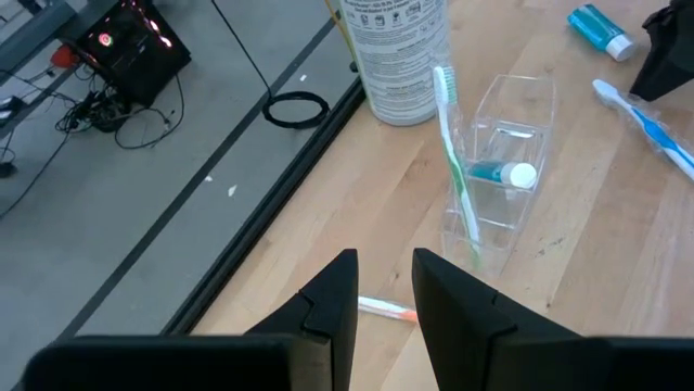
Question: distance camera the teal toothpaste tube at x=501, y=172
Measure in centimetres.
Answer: 30.5 cm

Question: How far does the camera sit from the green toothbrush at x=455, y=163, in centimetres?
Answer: 28.9 cm

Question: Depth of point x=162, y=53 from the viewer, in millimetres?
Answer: 2138 mm

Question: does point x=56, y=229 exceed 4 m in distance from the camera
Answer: No

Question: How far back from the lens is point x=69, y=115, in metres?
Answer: 2.226 m

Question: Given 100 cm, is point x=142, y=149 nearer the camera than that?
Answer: No

